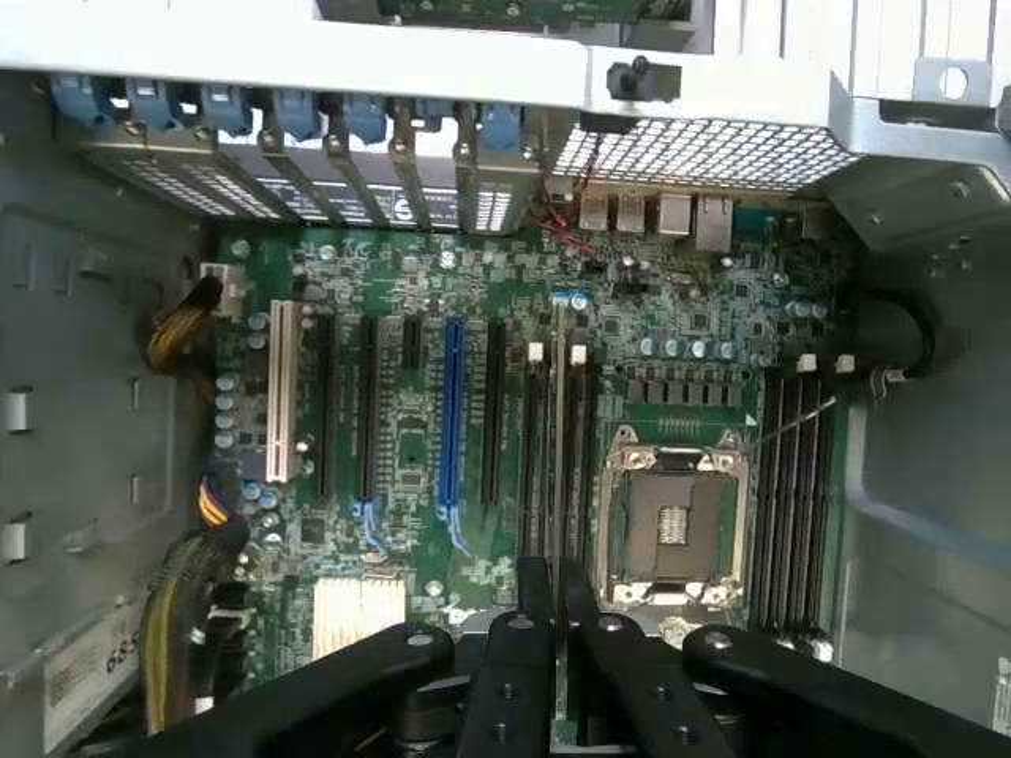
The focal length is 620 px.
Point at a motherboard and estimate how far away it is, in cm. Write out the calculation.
Location: (444, 406)
Endpoints: (210, 455), (765, 431)
Size in the image = √((765 − 210)² + (455 − 431)²) = 556 px
Physical size ≈ 28.1 cm
Depth = focal length × physical size / size in the image = 620 × 28.1 / 556 = 31.3 cm
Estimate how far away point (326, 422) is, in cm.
30.0
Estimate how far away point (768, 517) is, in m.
0.325
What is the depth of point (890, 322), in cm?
29.8
